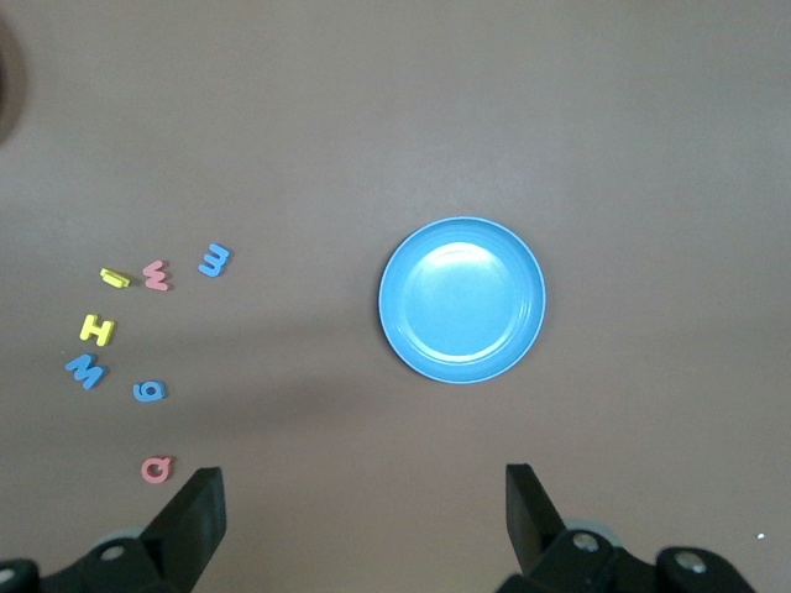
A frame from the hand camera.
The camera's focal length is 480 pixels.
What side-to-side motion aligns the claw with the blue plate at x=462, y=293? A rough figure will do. 9 centimeters right
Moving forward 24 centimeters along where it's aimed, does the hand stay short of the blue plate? Yep
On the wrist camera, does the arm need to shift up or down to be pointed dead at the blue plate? Up
